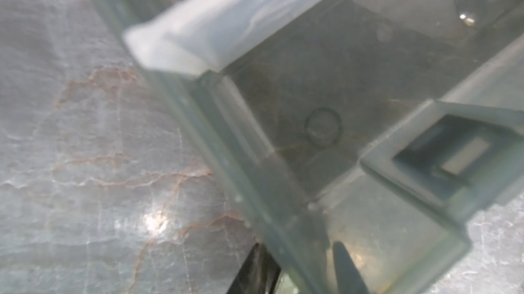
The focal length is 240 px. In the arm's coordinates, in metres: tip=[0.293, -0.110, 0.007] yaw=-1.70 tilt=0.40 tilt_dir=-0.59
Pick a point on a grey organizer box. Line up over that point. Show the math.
Grey organizer box: at (372, 51)
Where the gripper would land: (289, 246)
Offset right in the picture ~ 0.034 m
Offset up in the picture ~ 0.074 m
Picture right, in the arm's axes = (cos(yaw), sin(yaw)) = (cos(-1.70), sin(-1.70)) = (-0.129, -0.992)
Picture up, in the arm's axes = (-sin(yaw), cos(yaw)) = (0.992, -0.129)
Move = offset right * picture right + offset up * picture up = 0.034 * (-0.129, -0.992) + 0.074 * (0.992, -0.129) = (0.069, -0.043) m
Goal = tip + move = (0.293, -0.110) + (0.069, -0.043) = (0.362, -0.153) m
Distance to move = sqrt(0.069**2 + (-0.043)**2) = 0.081 m
Already lined up (within 0.02 m)? 0.081 >= 0.02, so no
